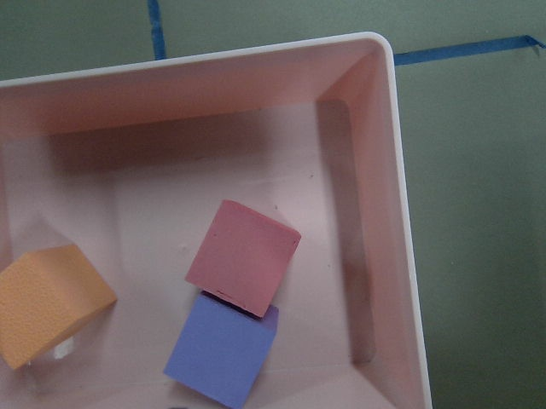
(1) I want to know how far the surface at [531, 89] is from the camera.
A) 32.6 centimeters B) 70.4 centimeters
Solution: A)
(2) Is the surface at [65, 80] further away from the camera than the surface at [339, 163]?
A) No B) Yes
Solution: A)
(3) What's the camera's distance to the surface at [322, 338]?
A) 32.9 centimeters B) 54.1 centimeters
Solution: A)
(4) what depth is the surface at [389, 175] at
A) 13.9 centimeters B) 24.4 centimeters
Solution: B)
